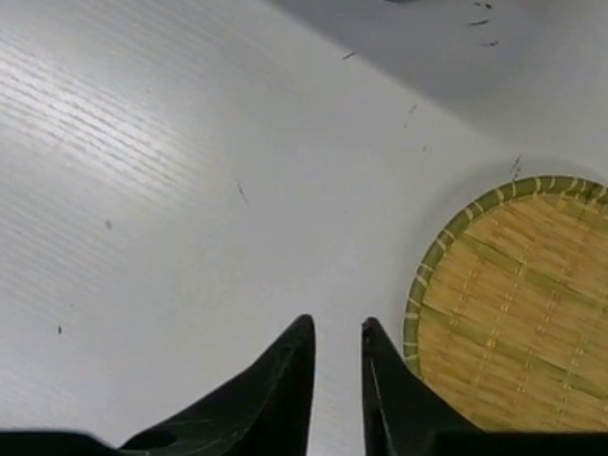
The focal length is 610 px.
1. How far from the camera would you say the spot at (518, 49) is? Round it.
It's roughly 35 cm from the lens.
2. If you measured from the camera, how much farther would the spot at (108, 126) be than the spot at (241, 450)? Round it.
The gap is 26 cm.
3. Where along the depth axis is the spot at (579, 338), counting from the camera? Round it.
Maybe 34 cm.
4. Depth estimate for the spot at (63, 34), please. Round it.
33 cm, roughly.
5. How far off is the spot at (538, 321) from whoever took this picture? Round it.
About 34 cm.
